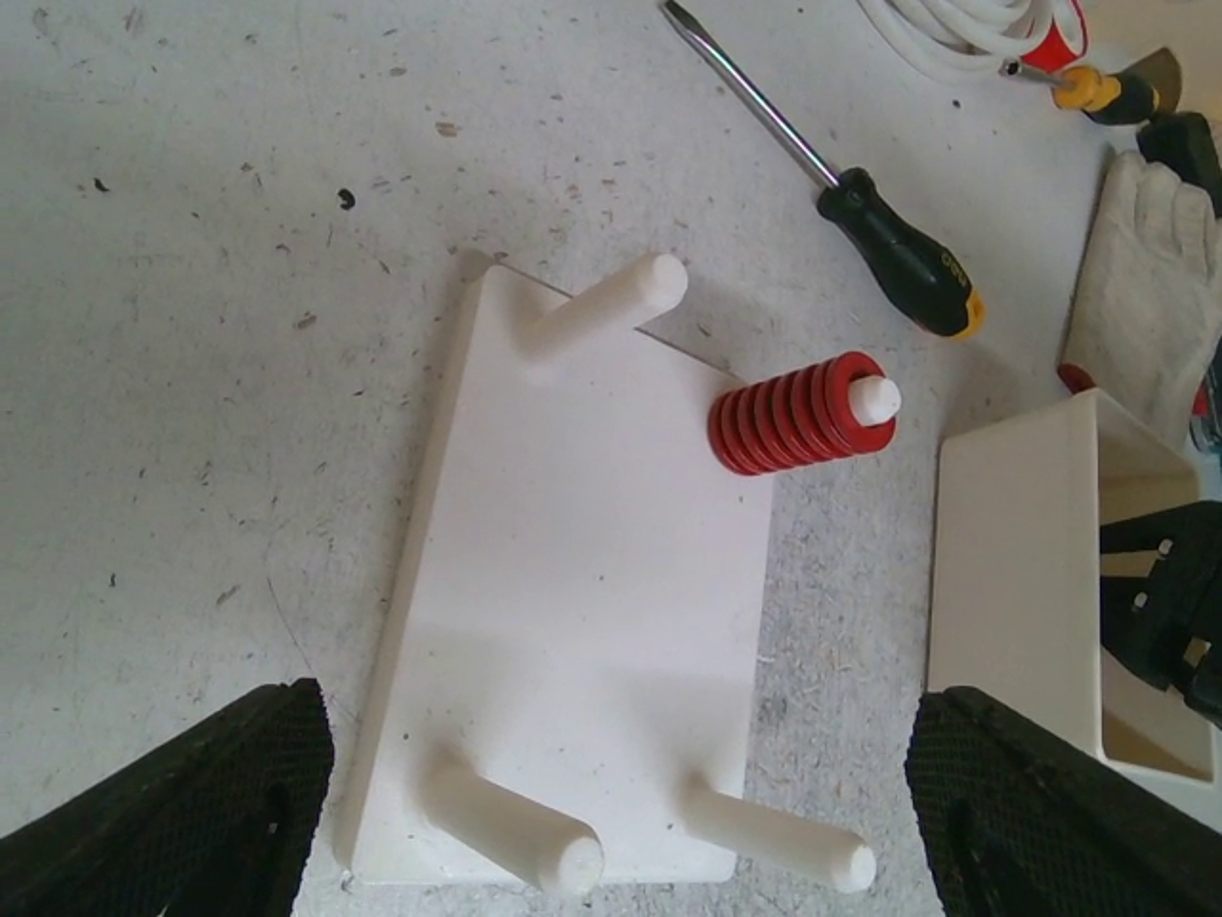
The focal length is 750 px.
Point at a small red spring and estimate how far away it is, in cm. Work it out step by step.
Location: (787, 421)
Opposite edges: (790, 373), (809, 462)
Size in the image = √((809 − 790)² + (462 − 373)²) = 91 px
Real size ≈ 2.8 cm
Distance from the camera = focal length × real size ÷ size in the image = 750 × 2.8 ÷ 91 = 23.1 cm
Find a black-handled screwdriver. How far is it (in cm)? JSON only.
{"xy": [923, 277], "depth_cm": 32.6}
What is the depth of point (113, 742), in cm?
15.4
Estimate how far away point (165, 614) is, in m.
0.163
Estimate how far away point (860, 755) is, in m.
0.290
